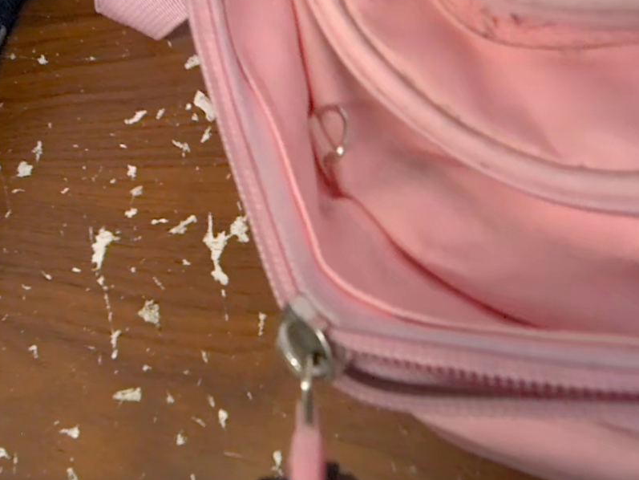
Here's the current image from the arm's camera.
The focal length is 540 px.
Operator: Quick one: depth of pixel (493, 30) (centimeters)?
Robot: 10.6 centimeters, roughly.
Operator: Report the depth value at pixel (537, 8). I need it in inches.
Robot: I'd estimate 3.8 inches.
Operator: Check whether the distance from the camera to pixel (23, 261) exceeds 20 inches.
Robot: no
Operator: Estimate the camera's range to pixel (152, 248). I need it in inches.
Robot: 8.5 inches from the camera.
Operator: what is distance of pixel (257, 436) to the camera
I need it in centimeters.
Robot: Pixel (257, 436) sits about 18.8 centimeters away.
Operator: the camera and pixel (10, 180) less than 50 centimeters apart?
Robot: yes
